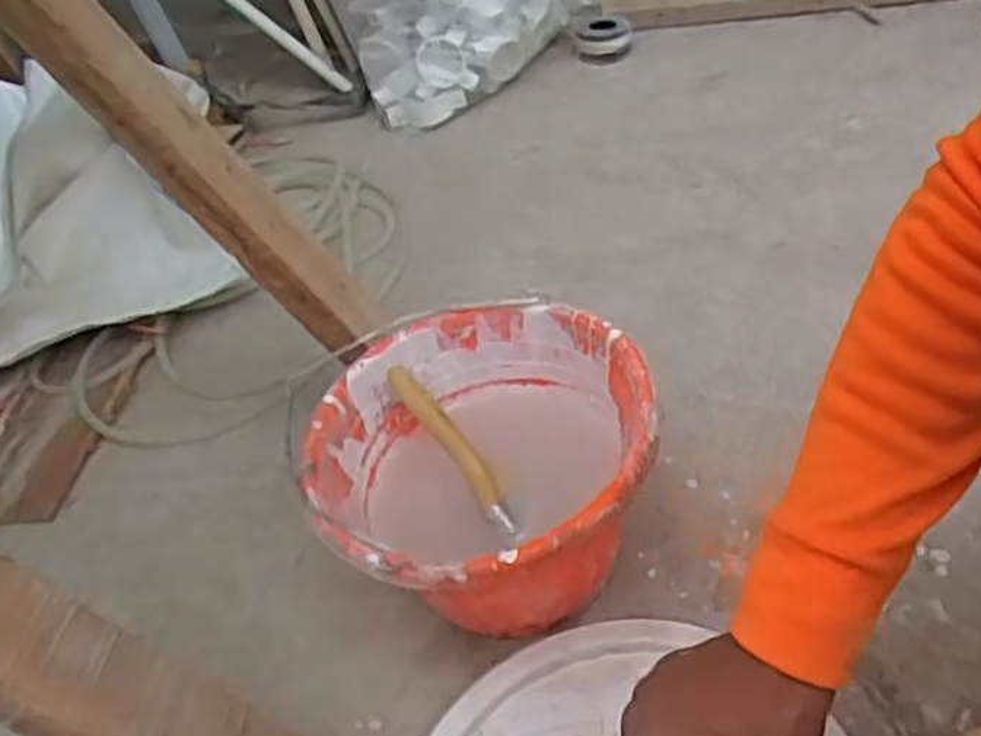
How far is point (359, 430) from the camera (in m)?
0.586
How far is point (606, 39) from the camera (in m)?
1.321
